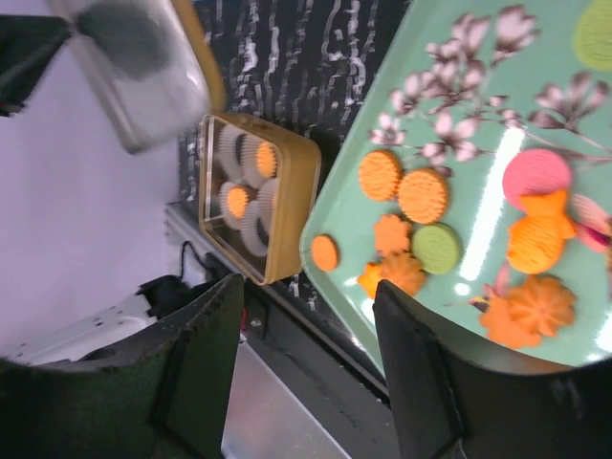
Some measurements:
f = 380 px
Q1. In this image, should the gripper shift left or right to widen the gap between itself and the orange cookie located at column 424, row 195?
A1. left

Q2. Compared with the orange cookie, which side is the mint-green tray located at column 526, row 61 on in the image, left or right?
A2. right

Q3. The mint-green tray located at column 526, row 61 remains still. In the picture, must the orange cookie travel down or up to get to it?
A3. up

